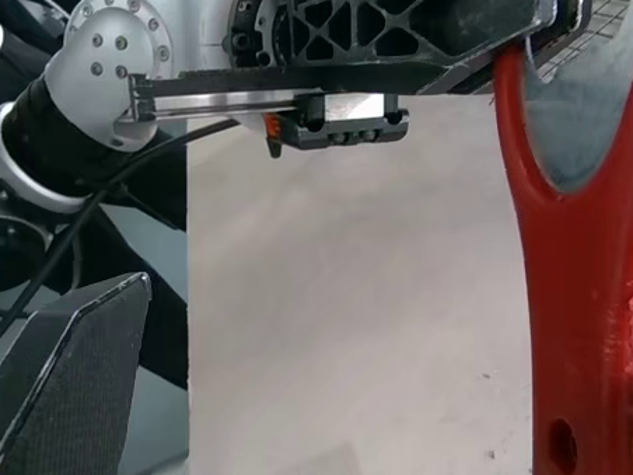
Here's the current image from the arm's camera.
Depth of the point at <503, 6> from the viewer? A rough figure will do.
0.09 metres.

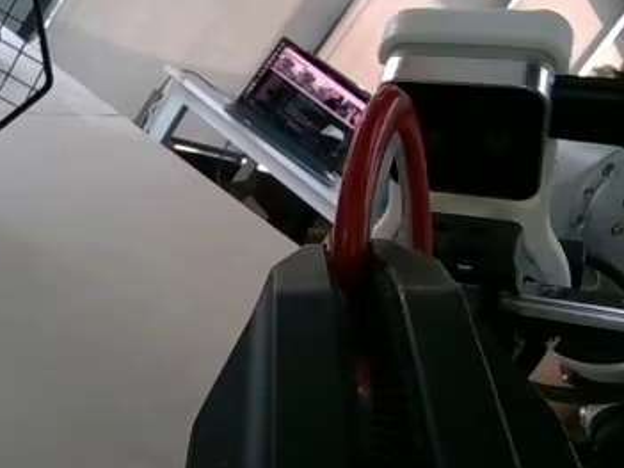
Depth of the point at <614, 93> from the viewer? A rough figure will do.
0.17 metres.

